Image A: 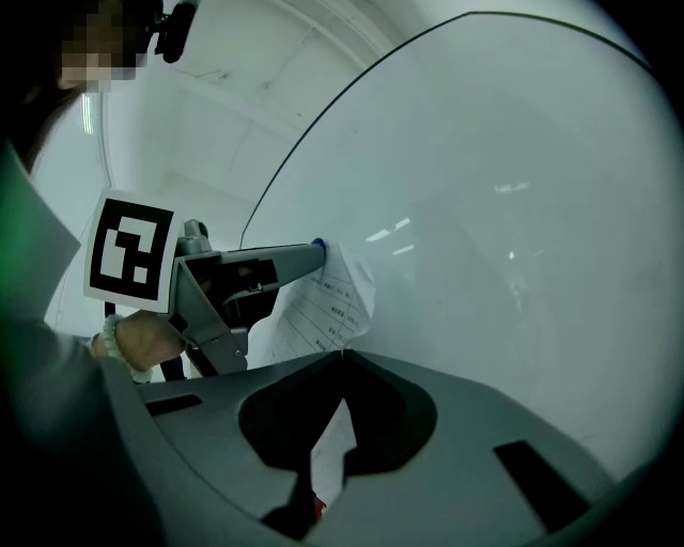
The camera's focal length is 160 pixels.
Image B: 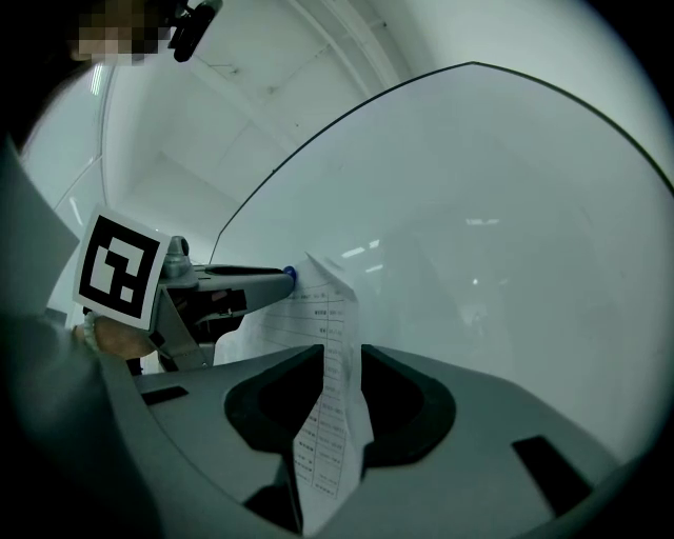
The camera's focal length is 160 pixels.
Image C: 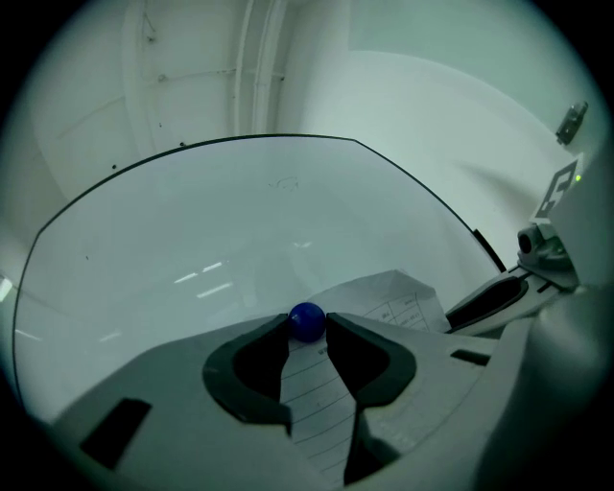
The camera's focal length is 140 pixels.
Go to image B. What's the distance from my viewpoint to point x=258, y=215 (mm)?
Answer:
about 386 mm
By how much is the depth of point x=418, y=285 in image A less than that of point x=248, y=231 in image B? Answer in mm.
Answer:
290 mm
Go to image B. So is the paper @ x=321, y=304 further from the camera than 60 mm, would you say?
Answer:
yep
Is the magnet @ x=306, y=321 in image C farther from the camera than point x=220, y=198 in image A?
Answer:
nope
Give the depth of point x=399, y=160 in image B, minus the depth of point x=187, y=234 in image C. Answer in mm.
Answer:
34 mm
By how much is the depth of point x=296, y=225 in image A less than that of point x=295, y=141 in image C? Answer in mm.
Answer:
101 mm
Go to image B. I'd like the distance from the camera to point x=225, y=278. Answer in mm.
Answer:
about 119 mm
